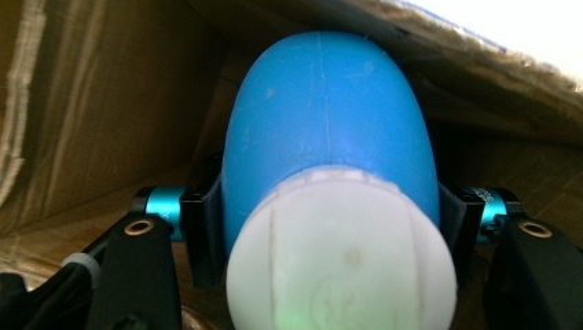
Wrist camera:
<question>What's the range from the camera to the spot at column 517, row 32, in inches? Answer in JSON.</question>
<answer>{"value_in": 7.7}</answer>
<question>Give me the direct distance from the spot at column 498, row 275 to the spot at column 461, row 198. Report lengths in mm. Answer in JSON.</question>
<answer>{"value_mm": 20}</answer>
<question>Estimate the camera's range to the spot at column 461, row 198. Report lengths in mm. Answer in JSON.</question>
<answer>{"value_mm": 81}</answer>
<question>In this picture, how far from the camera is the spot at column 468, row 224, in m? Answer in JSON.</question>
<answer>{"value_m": 0.080}</answer>
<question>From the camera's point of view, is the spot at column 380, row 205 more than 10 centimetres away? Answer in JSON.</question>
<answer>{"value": false}</answer>
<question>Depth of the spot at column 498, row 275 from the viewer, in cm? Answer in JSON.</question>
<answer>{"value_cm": 7.2}</answer>
